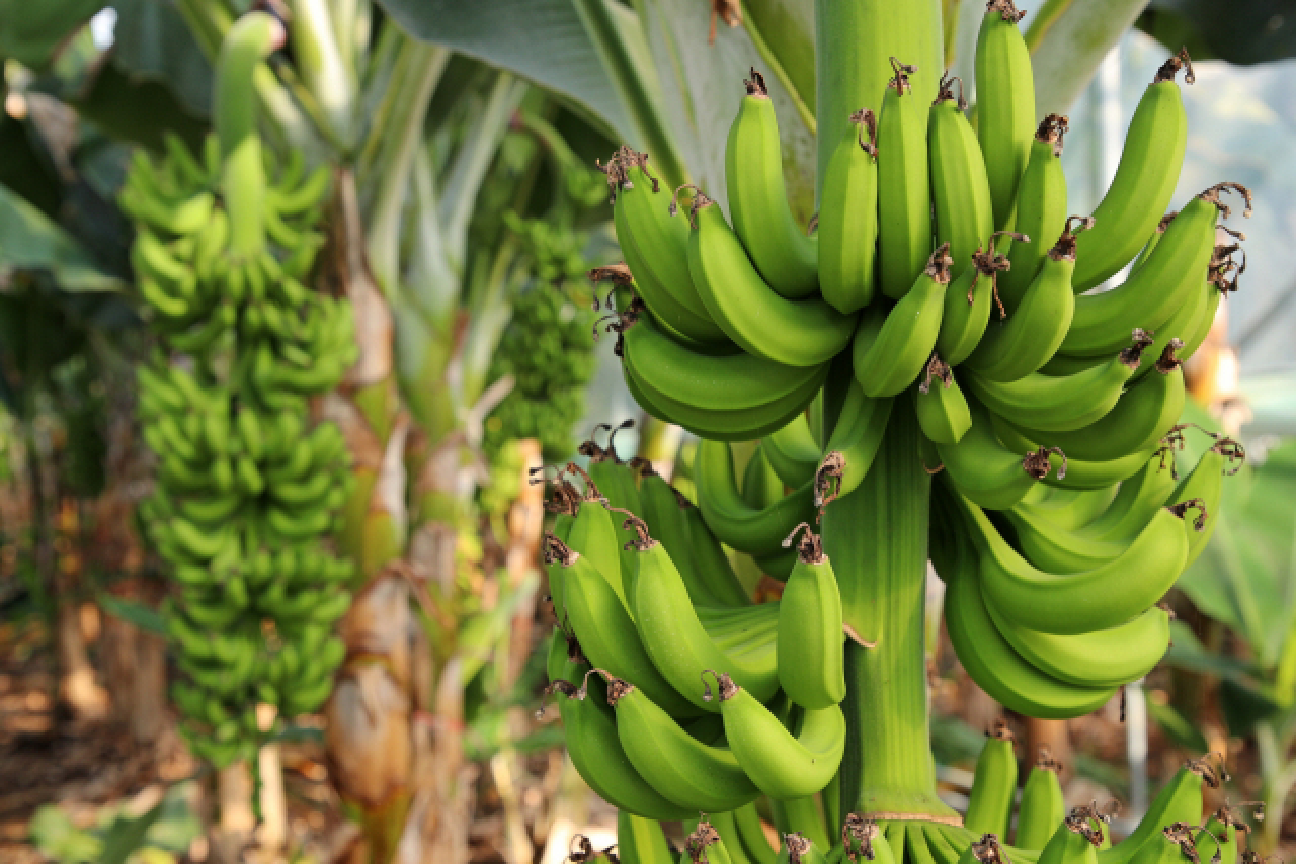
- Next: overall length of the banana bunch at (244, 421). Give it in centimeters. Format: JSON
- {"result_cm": 97.9}
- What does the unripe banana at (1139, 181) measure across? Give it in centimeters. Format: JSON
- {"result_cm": 3.4}
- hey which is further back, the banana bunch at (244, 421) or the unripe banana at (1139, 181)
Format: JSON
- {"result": "banana bunch"}
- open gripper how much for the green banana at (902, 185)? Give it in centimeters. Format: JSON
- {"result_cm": 2.9}
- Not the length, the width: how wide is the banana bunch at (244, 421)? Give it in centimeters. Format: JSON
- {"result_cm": 26.8}
